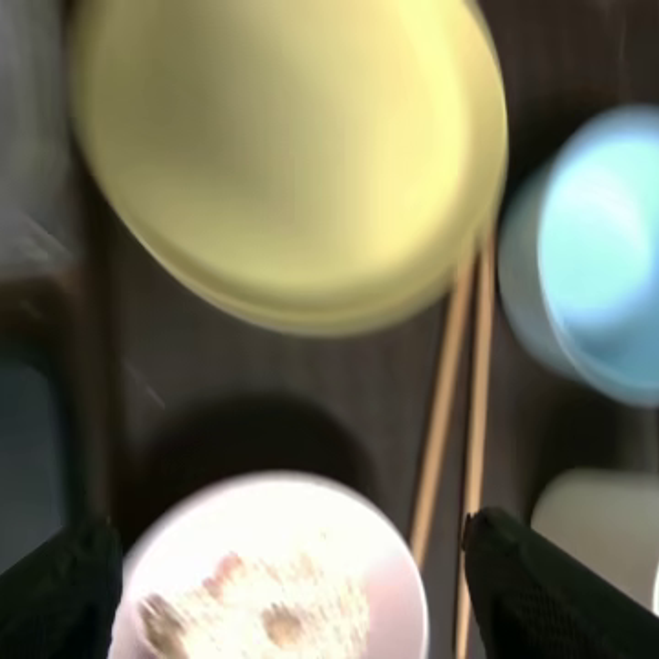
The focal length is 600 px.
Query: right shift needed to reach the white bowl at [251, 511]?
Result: No
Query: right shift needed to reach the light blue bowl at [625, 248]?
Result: Yes
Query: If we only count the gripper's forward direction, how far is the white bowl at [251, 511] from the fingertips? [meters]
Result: Approx. 0.120 m.
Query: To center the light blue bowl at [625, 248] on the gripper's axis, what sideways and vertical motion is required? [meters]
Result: It's 0.174 m right and 0.023 m down in the gripper's frame.
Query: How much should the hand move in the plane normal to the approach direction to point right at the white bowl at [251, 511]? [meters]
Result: To center the white bowl at [251, 511] on the tool axis, the gripper moves 0.014 m left and 0.106 m down.
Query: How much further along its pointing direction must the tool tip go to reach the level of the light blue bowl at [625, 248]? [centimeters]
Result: About 22.1 cm along the axis.
